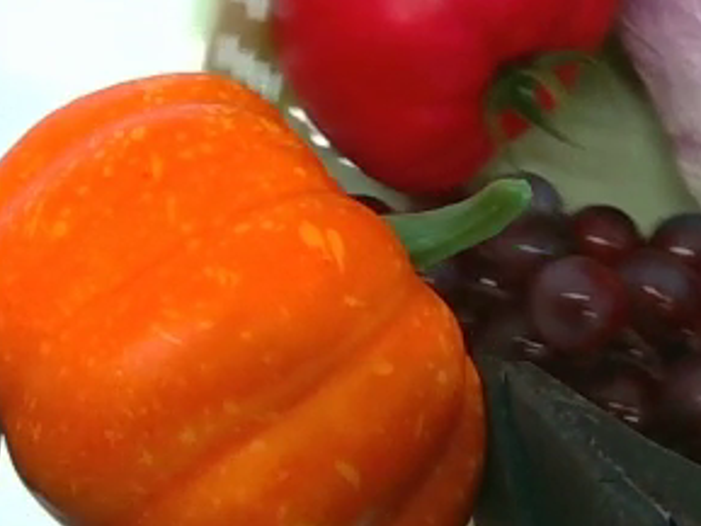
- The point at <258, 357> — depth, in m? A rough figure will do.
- It's 0.12 m away.
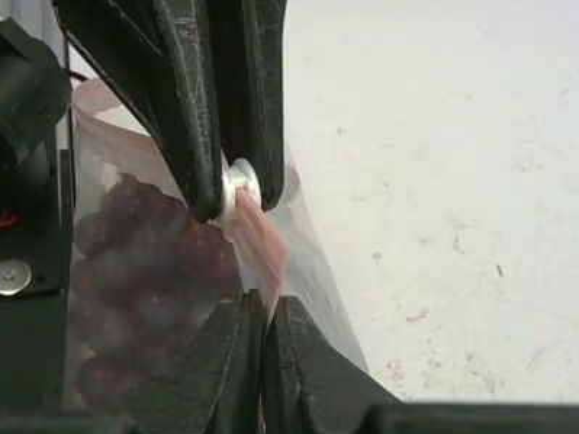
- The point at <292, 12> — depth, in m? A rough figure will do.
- It's 0.69 m away.
